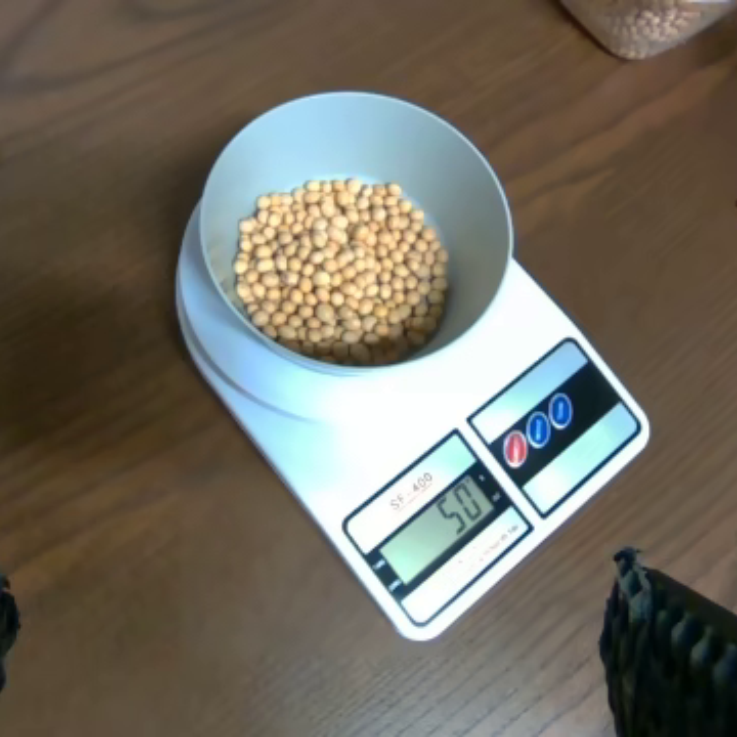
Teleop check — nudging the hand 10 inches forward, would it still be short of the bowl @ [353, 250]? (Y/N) N.
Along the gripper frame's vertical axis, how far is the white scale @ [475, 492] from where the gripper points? Down: 4.1 inches.
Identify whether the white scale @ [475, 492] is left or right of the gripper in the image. Right.
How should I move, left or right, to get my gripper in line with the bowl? Right.
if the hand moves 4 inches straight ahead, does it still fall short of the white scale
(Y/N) Y.
